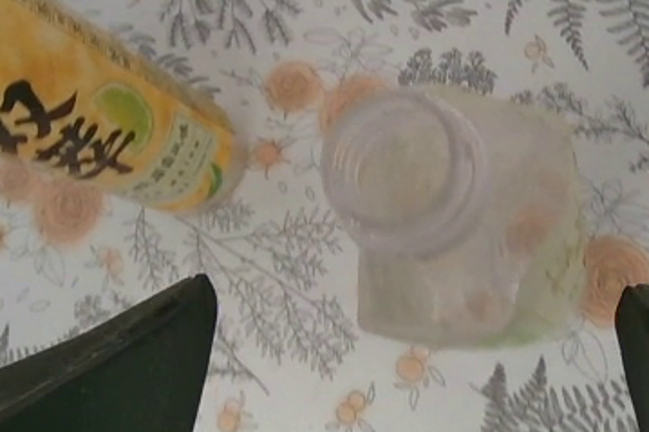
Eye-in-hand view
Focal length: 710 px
**Question:** How much do the fingers need to go left or right to get in line with the yellow label @ (51, 93) in inches? Round it.
**Answer:** Lining my fingers up with the yellow label @ (51, 93) takes a sideways move of 5 inches to the left.

**Question:** how much further does the gripper need to advance to be level with the yellow label @ (51, 93)
(in inches) Round it.
**Answer:** Ignoring sideways offset, the yellow label @ (51, 93) is ahead of the fingertips along the approach axis by 4 inches.

